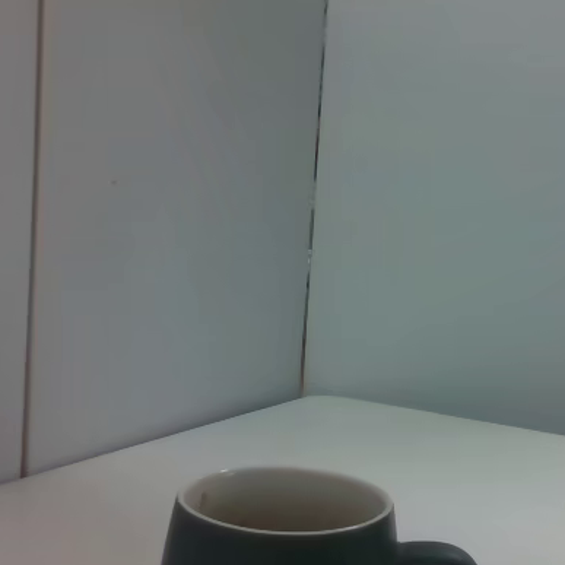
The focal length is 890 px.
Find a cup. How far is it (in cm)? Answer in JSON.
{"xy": [300, 556], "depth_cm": 28.8}
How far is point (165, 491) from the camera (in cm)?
60.9
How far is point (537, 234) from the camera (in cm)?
89.2
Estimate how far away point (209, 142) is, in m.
0.758
